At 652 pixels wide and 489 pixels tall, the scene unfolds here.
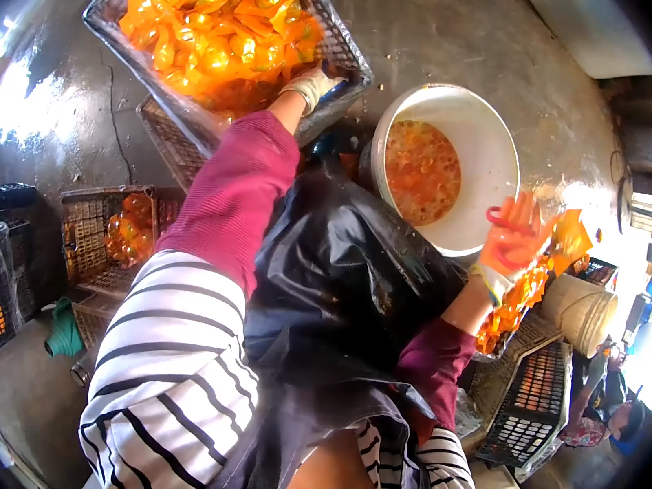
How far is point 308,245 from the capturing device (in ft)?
1.009

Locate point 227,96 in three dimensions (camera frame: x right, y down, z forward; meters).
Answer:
(-0.187, -0.286, 0.397)

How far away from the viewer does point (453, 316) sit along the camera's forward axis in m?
0.307

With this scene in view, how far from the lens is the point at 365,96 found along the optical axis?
0.662 metres

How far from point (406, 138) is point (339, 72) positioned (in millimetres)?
251

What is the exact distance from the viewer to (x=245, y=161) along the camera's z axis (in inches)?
8.91

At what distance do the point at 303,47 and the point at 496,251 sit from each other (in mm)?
491

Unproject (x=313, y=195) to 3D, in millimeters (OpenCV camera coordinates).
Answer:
(-16, -60, 302)

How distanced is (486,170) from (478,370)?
91.4cm

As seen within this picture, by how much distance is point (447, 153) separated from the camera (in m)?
0.575

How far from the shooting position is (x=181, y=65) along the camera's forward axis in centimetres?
28.4

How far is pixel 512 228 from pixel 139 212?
925 millimetres

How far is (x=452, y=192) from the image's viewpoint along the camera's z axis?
23.57 inches

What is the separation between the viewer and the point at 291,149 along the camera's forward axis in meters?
0.280

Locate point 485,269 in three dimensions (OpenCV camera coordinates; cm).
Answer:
(21.7, 3.5, 29.0)

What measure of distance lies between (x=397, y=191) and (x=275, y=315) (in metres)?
0.420

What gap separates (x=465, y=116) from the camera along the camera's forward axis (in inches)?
17.27
